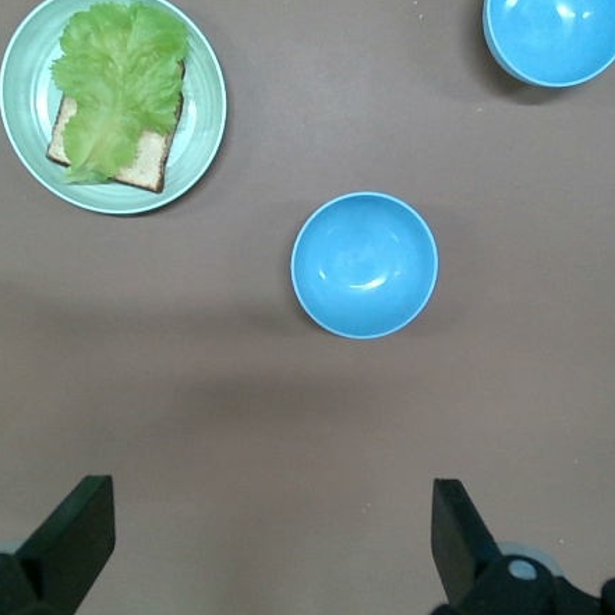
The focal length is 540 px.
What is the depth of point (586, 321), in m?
0.57
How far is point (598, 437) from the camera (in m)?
0.59
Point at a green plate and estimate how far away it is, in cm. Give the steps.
Pixel: (28, 92)
Edges: (29, 15), (195, 181)
Size in pixels = sqrt((195 - 29)**2 + (181 - 15)**2) = 235 px
Physical size ~ 20.2 cm
Distance from the camera = focal length * physical size / size in pixels = 540 * 20.2 / 235 = 46.4 cm
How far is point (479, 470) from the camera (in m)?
0.59
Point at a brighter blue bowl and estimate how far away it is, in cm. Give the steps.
Pixel: (366, 255)
Edges: (292, 265), (437, 265)
Size in pixels = 437 - 292 = 145 px
Physical size ~ 13.4 cm
Distance from the camera = focal length * physical size / size in pixels = 540 * 13.4 / 145 = 49.9 cm
